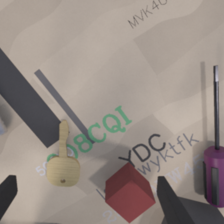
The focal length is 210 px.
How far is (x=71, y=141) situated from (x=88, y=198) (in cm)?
5.1

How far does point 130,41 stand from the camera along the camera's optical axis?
0.458ft

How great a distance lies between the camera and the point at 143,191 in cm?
14.1

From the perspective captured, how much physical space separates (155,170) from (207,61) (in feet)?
0.285

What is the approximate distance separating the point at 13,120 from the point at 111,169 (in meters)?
0.082

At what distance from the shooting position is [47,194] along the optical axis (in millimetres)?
169

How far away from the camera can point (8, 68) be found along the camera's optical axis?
0.143m

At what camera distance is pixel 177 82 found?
14.7 cm

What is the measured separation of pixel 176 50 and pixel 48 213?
0.526ft

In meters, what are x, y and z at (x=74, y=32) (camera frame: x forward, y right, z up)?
(0.138, -0.025, 0.052)

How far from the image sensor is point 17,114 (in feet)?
0.497

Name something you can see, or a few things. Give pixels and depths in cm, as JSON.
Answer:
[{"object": "screwdriver", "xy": [217, 162], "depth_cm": 14.4}, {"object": "key", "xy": [63, 162], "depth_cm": 15.8}, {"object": "cube", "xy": [128, 193], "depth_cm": 14.1}]

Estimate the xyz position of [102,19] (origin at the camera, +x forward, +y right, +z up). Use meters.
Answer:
(0.136, -0.006, 0.060)

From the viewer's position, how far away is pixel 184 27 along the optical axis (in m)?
0.138

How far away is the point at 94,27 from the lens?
0.137 m
